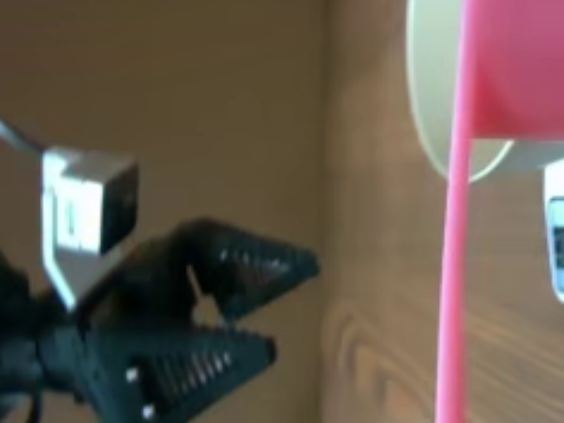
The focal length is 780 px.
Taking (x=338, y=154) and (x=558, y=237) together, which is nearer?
(x=558, y=237)

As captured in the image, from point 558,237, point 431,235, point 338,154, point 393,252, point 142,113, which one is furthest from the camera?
point 142,113

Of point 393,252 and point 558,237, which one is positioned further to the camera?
point 393,252

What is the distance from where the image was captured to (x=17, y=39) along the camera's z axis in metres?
1.11

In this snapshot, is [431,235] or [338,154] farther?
[338,154]

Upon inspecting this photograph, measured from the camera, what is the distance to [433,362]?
68.0cm

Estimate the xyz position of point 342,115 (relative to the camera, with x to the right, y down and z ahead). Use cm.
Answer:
(8.3, -12.4, 101.7)

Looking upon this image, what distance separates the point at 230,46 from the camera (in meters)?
1.13

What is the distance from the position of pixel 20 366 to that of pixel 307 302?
2.457 ft

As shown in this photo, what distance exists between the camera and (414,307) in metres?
0.74

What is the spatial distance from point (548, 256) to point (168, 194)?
72.6 cm

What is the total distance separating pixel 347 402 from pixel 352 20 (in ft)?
1.60

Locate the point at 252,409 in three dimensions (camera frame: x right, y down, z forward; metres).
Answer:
(-0.039, 0.296, 1.181)

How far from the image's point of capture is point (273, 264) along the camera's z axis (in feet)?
1.53

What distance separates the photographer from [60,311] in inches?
16.77

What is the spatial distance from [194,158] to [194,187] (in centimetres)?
4.0

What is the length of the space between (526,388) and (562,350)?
0.194 feet

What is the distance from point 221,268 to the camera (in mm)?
476

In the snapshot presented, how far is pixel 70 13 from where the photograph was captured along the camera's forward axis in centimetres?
111.5

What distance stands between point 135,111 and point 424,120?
30.09 inches

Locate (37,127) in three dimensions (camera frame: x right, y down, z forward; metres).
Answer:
(-0.311, -0.109, 1.111)

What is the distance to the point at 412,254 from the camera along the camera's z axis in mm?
745

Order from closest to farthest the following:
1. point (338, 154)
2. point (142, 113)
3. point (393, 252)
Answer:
1. point (393, 252)
2. point (338, 154)
3. point (142, 113)
